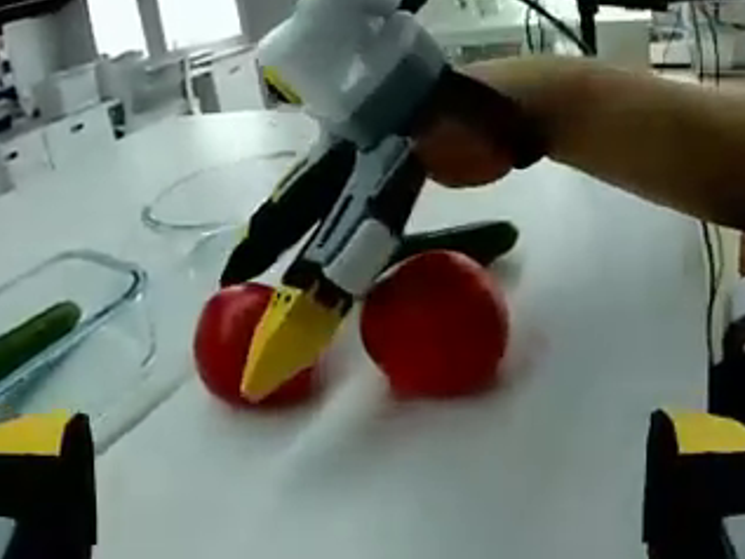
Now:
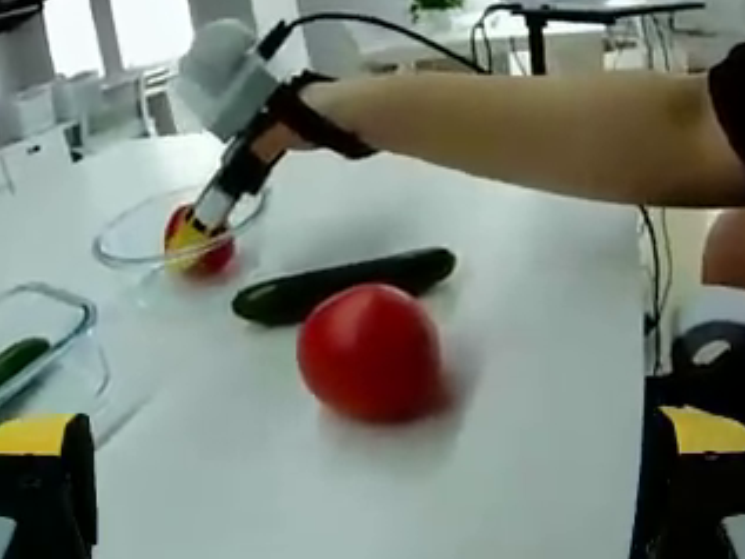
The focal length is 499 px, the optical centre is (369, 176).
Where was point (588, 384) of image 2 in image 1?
[650, 361]
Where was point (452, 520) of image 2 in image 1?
[513, 497]
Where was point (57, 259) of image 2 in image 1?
[105, 227]
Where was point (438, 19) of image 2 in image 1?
[485, 5]
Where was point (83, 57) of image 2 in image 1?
[126, 38]
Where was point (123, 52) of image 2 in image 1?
[167, 34]
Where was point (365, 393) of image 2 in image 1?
[425, 364]
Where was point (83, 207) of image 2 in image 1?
[131, 179]
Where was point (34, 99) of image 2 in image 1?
[77, 79]
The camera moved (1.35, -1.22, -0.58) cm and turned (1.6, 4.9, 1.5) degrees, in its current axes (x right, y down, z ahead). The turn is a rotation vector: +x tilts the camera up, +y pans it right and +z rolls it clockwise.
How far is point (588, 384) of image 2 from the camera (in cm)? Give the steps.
In image 1: (650, 361)
Lens distortion: too large to triangulate
Depth ~ 23.9 cm
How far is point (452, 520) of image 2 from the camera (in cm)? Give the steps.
In image 1: (513, 497)
Lens distortion: too large to triangulate
Depth ~ 18.1 cm
